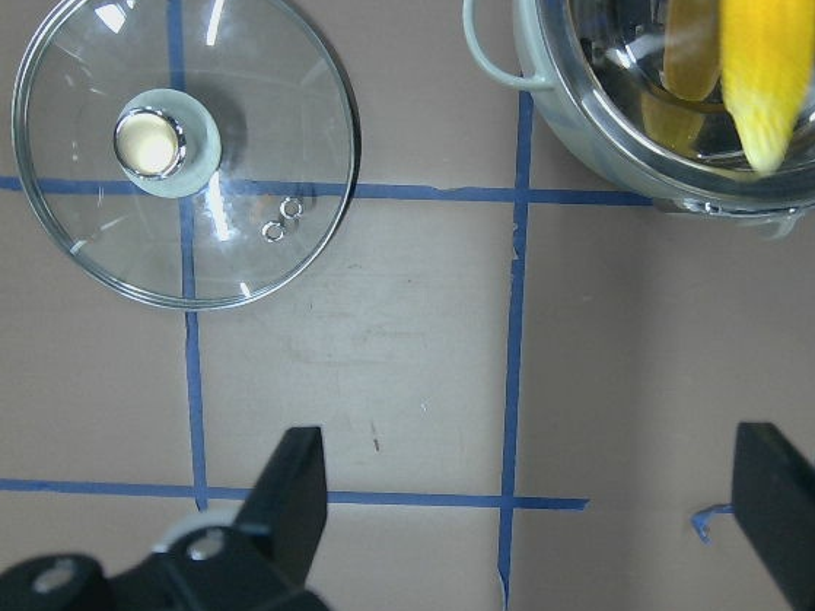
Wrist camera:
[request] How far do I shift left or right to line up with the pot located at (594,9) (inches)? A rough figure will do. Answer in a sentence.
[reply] Measured sideways from the fingers, the position of the pot located at (594,9) is 2 inches to the right.
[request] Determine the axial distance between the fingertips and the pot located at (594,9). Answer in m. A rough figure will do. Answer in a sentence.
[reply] Looking down the gripper's axis, the fingertips are behind the pot located at (594,9) by 0.30 metres.
